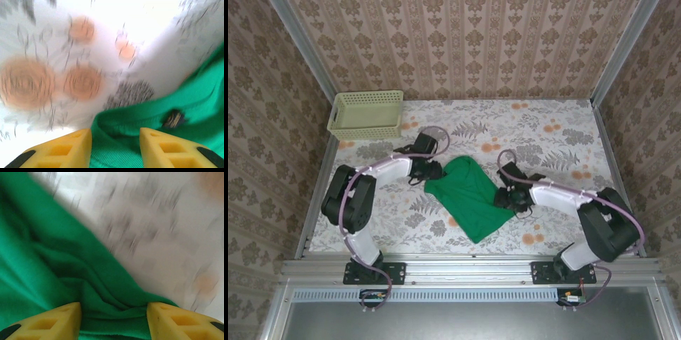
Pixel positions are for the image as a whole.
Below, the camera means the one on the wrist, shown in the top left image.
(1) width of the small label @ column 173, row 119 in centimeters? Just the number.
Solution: 1.3
